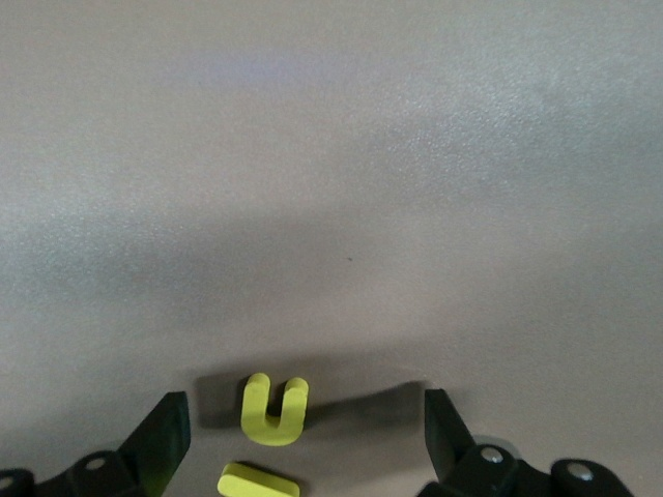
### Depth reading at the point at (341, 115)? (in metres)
~0.14 metres

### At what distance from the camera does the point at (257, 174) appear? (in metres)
~0.14 metres

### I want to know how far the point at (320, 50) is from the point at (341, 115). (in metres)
~0.02 metres

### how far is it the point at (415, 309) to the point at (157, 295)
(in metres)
~0.10 metres

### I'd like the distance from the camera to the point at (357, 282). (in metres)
~0.15 metres

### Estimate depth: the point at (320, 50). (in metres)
~0.14 metres

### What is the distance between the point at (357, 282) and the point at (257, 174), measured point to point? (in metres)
~0.05 metres

